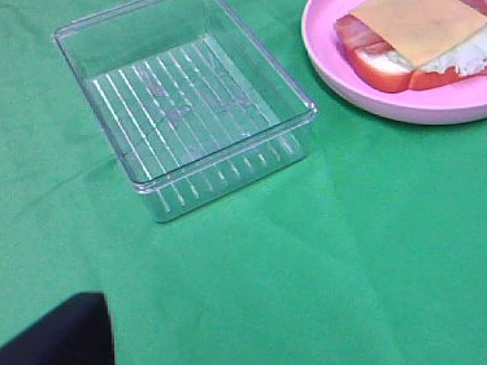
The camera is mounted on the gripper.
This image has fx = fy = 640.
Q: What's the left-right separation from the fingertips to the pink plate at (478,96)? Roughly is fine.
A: About 135 millimeters right.
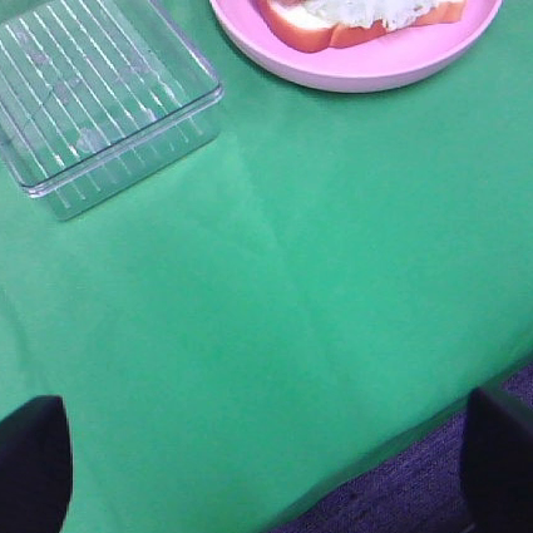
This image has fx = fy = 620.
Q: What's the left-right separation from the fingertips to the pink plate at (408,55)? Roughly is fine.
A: About 105 millimeters right.
